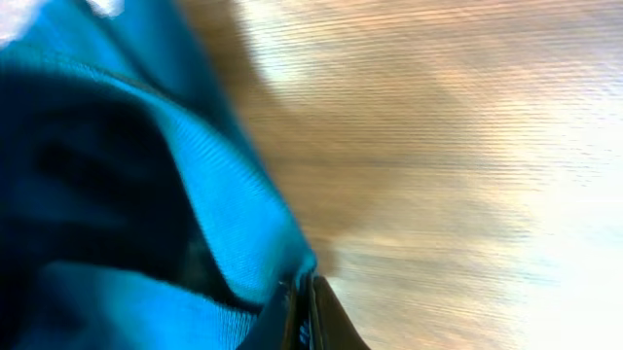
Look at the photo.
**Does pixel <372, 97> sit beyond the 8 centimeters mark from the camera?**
yes

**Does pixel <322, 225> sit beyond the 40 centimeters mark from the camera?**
no

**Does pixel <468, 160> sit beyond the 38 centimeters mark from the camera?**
no

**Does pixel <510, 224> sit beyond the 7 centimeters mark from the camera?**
yes

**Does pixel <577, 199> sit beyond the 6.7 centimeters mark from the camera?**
yes

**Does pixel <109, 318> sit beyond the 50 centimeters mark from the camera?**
no

